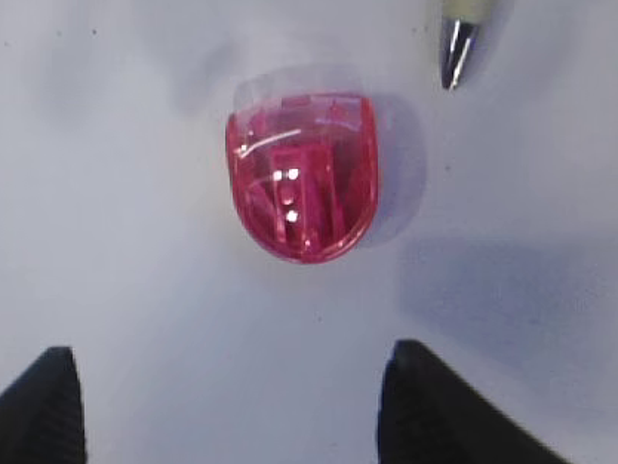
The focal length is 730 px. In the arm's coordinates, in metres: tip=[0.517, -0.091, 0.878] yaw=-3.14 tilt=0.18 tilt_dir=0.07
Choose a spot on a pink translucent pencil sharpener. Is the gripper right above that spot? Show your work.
Pink translucent pencil sharpener: pixel (300, 150)
Spot straight below the gripper: (267, 204)
Error right in the picture: about 0.007 m
Error up in the picture: about 0.013 m
Picture right, in the arm's axes = (cos(yaw), sin(yaw)) = (cos(-3.14), sin(-3.14)) = (-1.000, -0.002)
Picture up, in the arm's axes = (-sin(yaw), cos(yaw)) = (0.002, -1.000)
Move = error right * picture right + error up * picture up = 0.007 * (-1.000, -0.002) + 0.013 * (0.002, -1.000) = (-0.007, -0.013) m
Target = tip + move = (0.517, -0.091) + (-0.007, -0.013) = (0.510, -0.104) m
Length of the move = sqrt((-0.007)^2 + (-0.013)^2) = 0.015 m
Lined up (within 0.02 m)? 0.015 < 0.02, so yes
